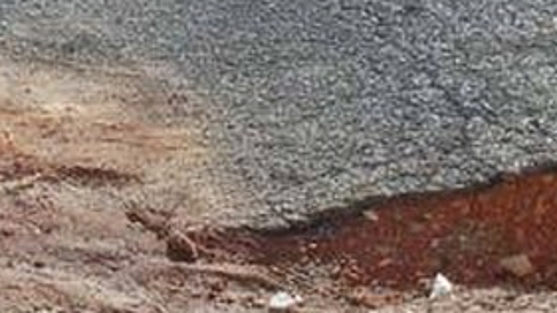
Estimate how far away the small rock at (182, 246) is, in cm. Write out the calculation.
Opposite edges: (166, 251), (200, 251)
Actual span ≈ 11.3 cm
Apparent span = 200 − 166 = 34 px
Focal length ≈ 1400 px
Depth = focal length × actual span / apparent span = 1400 × 11.3 / 34 = 465.3 cm
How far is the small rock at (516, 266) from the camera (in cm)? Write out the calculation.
Opposite edges: (499, 266), (535, 266)
Actual span ≈ 11.8 cm
Apparent span = 535 − 499 = 36 px
Depth = focal length × actual span / apparent span = 1400 × 11.8 / 36 = 458.9 cm
